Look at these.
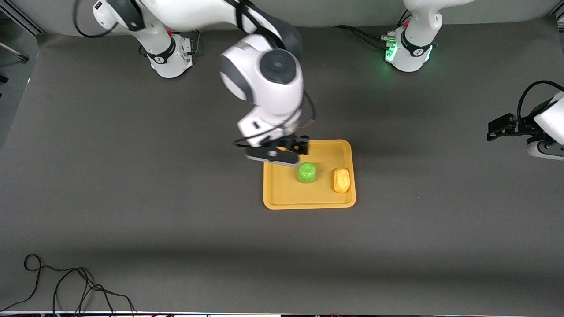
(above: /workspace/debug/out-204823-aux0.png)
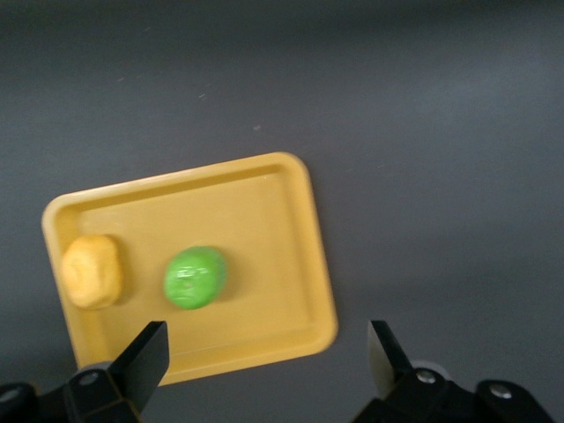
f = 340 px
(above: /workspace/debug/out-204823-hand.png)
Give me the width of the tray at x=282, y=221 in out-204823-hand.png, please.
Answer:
336 mm
